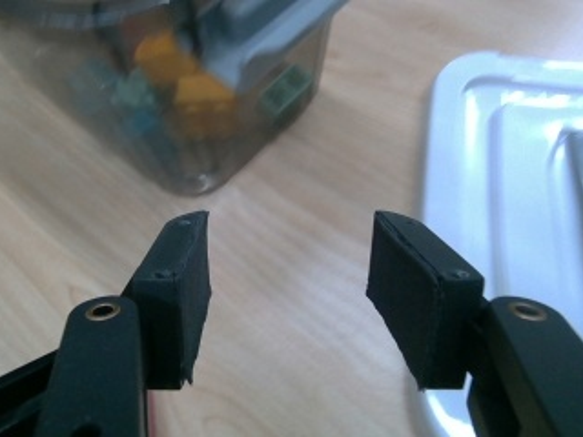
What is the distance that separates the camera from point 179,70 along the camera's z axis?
0.13 meters

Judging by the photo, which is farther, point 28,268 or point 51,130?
point 51,130

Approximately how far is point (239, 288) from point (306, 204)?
5.9 cm

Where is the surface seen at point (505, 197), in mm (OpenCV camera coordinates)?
(108, -11, 211)

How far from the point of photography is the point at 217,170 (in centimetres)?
20.9

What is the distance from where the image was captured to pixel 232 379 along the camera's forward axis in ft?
0.58

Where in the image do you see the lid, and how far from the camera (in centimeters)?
[538, 182], 21.5 centimeters

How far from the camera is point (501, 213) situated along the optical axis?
20.7cm

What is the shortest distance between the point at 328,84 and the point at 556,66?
0.448ft

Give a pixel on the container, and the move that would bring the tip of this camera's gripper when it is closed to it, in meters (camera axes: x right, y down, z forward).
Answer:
[183, 101], offset (-0.040, -0.051, 0.034)

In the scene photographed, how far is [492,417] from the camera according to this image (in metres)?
0.07

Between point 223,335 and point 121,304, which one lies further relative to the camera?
point 223,335

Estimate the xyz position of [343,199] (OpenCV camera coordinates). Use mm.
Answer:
(28, -11, 221)

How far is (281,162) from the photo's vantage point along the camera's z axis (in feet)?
0.76

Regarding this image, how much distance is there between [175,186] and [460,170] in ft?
0.50

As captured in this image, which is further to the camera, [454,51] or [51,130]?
[454,51]

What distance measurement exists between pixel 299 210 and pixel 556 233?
12.5 centimetres

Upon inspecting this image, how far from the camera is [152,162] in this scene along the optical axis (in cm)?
18.2

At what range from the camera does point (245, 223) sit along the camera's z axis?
0.21m
